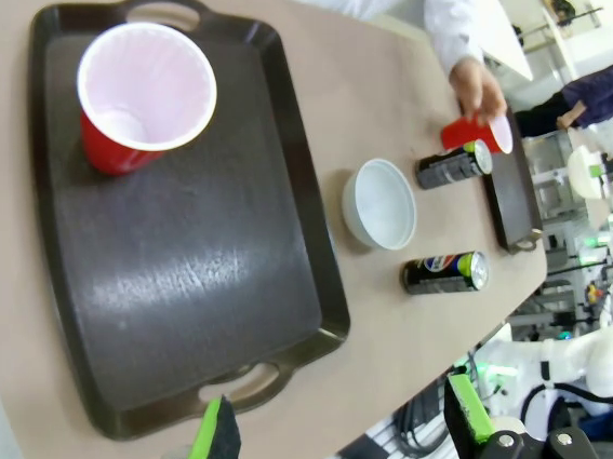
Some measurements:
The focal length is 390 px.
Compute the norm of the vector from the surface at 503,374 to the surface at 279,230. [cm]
Approximately 80.2 centimetres.
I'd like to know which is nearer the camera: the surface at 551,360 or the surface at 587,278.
The surface at 551,360.
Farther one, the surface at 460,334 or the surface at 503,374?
The surface at 503,374.
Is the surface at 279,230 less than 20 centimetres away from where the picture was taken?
No.
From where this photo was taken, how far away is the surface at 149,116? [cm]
Approximately 30.9 centimetres.
